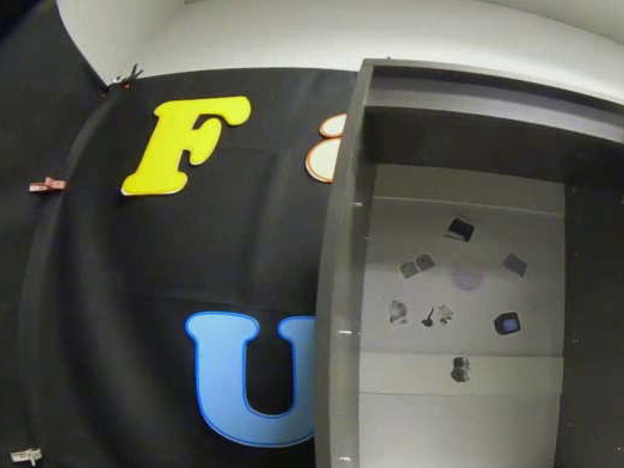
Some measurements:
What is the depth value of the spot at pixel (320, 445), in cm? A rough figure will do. 30 cm.
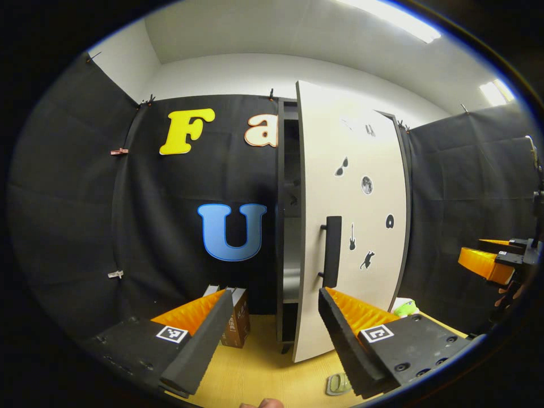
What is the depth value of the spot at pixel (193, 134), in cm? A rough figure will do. 83 cm.
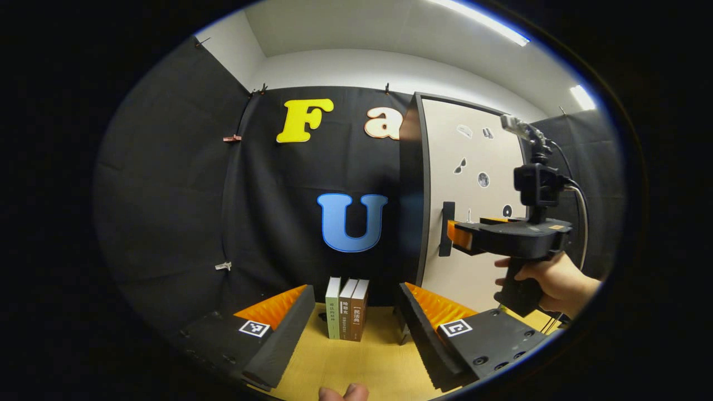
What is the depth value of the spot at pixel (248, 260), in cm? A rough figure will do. 72 cm.
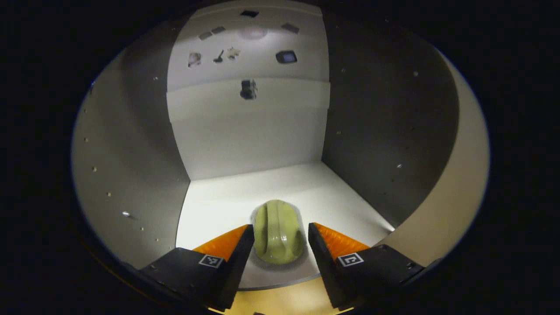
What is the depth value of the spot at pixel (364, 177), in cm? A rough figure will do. 23 cm.
